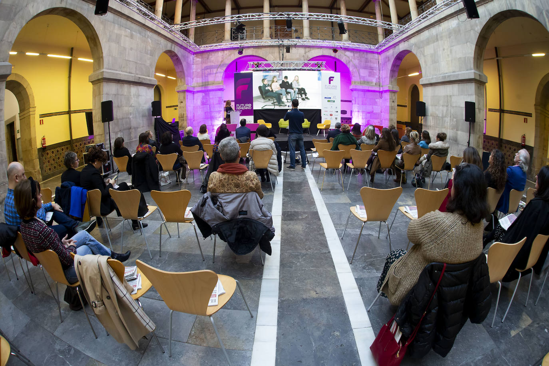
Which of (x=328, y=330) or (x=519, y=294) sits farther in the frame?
(x=519, y=294)

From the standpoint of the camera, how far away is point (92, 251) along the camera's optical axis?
9.48 feet

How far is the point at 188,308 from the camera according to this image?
212 centimetres

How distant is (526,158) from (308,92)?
418 inches

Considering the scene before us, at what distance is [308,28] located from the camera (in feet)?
52.1

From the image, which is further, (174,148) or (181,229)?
(174,148)

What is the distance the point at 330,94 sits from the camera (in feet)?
45.9

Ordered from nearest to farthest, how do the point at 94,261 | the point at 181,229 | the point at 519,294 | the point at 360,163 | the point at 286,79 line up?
the point at 94,261 < the point at 519,294 < the point at 181,229 < the point at 360,163 < the point at 286,79

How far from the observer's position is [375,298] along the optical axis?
2695 millimetres

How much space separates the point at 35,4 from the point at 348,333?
7838mm

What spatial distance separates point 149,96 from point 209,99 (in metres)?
5.16

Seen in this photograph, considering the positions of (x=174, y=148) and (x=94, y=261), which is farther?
(x=174, y=148)

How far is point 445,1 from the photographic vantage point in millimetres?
9297

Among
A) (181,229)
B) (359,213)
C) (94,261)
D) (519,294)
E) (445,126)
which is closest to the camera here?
(94,261)

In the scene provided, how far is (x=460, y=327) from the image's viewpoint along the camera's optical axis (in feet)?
6.63

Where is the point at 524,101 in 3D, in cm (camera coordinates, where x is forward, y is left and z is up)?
(1034, -790, 257)

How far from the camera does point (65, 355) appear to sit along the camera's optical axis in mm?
2301

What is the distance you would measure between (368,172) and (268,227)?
5.00m

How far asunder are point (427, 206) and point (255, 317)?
224cm

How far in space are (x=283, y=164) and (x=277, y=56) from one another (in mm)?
9369

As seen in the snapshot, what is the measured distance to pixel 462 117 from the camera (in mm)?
9344

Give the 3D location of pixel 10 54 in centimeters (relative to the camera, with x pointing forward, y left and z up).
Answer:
(838, 675, 329)

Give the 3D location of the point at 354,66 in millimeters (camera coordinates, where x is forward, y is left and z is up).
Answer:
(16234, -3976, 5761)
